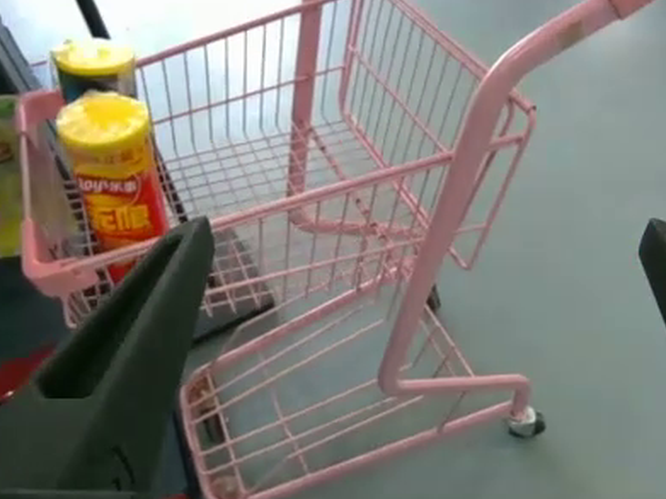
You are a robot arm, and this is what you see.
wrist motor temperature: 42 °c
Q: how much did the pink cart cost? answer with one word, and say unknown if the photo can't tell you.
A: unknown
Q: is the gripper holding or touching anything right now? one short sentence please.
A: the gripper doesn't appear to be holding anything.
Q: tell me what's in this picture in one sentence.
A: a pink wire shopping cart stands on a smooth grayish floor with a couple of yellow-lidded canisters at one end of its basket, seen past dark gripper fingers.
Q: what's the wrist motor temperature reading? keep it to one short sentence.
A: the wrist motor temperature reads 42 °c.
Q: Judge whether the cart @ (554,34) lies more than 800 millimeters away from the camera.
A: no
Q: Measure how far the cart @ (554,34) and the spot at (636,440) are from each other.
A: about 952 millimeters
